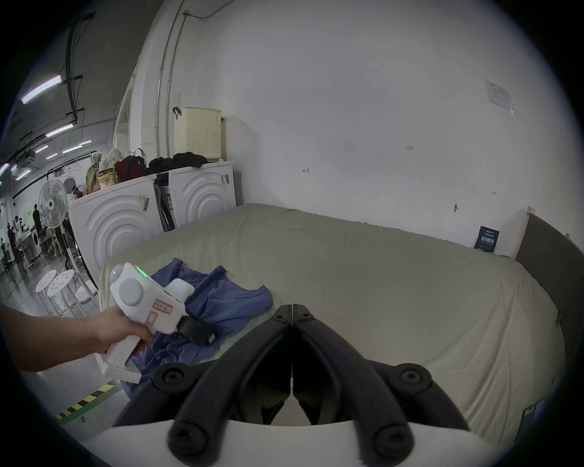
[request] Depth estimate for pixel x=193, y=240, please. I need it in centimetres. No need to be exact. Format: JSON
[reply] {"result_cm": 72}
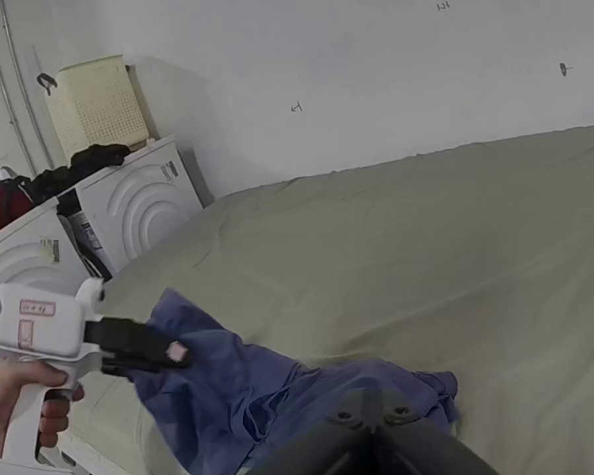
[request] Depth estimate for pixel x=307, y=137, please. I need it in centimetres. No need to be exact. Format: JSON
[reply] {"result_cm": 147}
